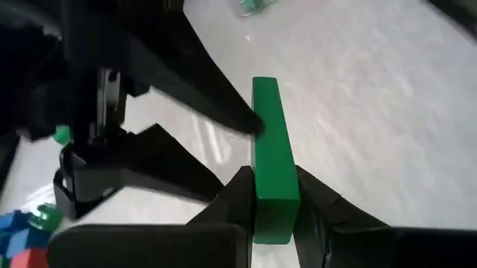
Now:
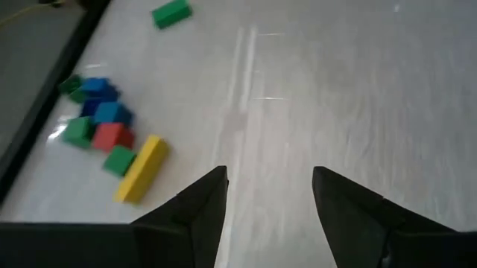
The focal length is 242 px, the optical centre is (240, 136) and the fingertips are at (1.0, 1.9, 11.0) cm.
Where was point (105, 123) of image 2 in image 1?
[15, 255]
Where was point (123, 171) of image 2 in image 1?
out of view
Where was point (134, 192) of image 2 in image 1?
out of view
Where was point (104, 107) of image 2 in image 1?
[15, 239]
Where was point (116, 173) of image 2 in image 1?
out of view
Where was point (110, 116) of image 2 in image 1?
[21, 244]
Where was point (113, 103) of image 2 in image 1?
[23, 232]
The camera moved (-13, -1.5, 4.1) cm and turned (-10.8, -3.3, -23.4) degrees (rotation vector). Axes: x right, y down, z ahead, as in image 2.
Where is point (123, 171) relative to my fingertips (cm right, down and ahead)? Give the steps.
In image 1: out of view, so can't triangulate
Depth by eye ≈ 25.0 cm
Right of the camera = (x - centre x) × depth / focal length = (123 - 240) × 25.0 / 242 = -12.1 cm
Down from the camera = (y - centre y) × depth / focal length = (171 - 136) × 25.0 / 242 = 3.6 cm
From the fingertips = (right, down, depth) - fingertips = (-12.1, 3.6, 25.0) - (1.0, 1.9, 11.0) = (-13.1, 1.7, 14.0) cm
Would the fingertips close on that exact spot? no
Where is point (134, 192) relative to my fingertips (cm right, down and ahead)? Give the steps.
In image 1: out of view, so can't triangulate
Depth by eye ≈ 25.4 cm
Right of the camera ≈ -11.3 cm
Down from the camera ≈ 5.9 cm
From the fingertips = (right, down, depth) - fingertips = (-11.3, 5.9, 25.4) - (1.0, 1.9, 11.0) = (-12.3, 4.0, 14.4) cm
Would the fingertips close on that exact spot? no
